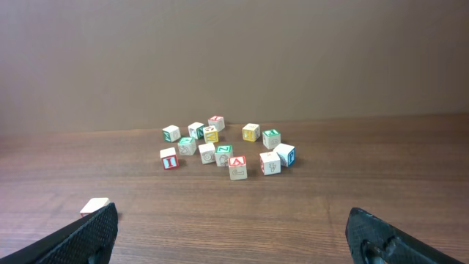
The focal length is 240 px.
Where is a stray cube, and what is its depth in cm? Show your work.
Pixel: (286, 150)
Opposite edges: (280, 143), (292, 163)
Size in the image = √((292 − 280)² + (163 − 143)²) = 23 px
Real size ≈ 4.3 cm
Distance from the camera = focal length × real size / size in the image = 240 × 4.3 / 23 = 44.9 cm
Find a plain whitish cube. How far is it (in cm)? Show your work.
Pixel: (271, 167)
Opposite edges: (269, 152), (272, 173)
Size in the image = √((272 − 269)² + (173 − 152)²) = 21 px
Real size ≈ 3.9 cm
Distance from the camera = focal length × real size / size in the image = 240 × 3.9 / 21 = 44.6 cm
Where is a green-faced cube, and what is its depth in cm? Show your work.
Pixel: (223, 152)
Opposite edges: (224, 145), (224, 166)
Size in the image = 166 − 145 = 21 px
Real size ≈ 4.0 cm
Distance from the camera = focal length × real size / size in the image = 240 × 4.0 / 21 = 45.7 cm
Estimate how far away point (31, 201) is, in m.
0.44
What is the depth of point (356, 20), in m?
0.50
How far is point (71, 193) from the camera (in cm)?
44.3
